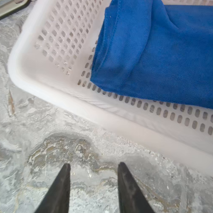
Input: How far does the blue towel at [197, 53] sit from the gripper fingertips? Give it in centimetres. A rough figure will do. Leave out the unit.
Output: 21
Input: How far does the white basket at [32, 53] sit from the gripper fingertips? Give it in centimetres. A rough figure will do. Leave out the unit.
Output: 15
